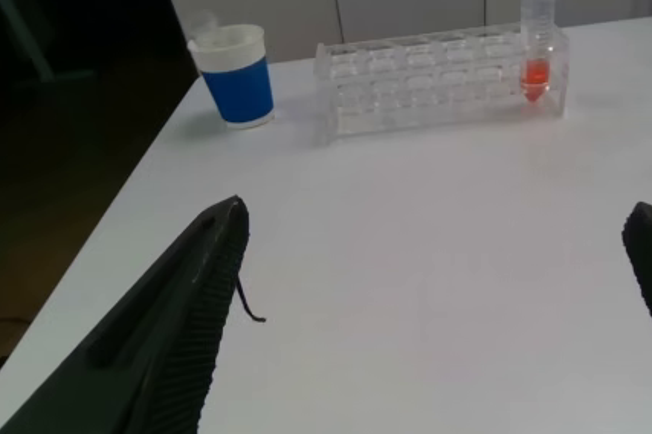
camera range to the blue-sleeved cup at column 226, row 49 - 48.0 centimetres
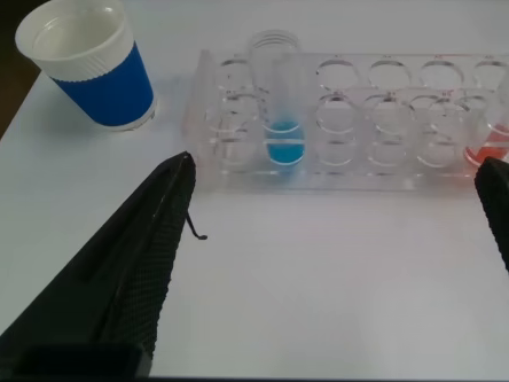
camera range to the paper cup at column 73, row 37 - 27.3 centimetres
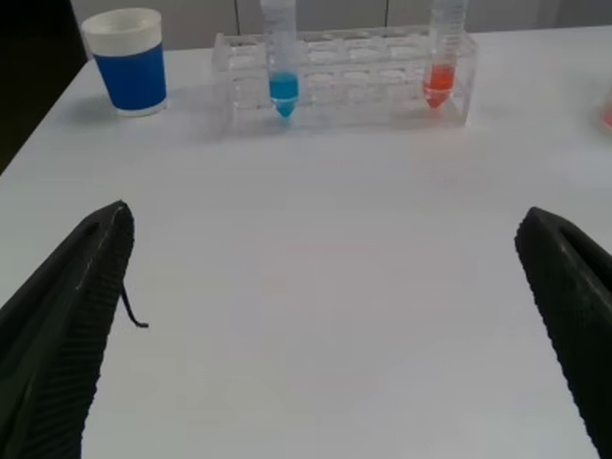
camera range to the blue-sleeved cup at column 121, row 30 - 51.9 centimetres
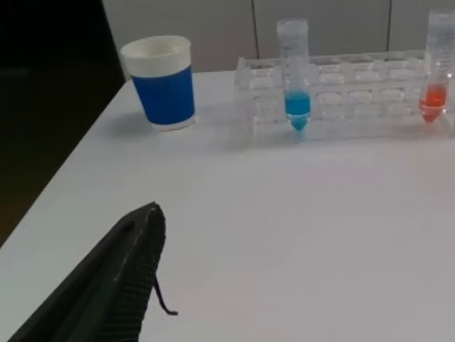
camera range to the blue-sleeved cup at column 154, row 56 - 52.3 centimetres
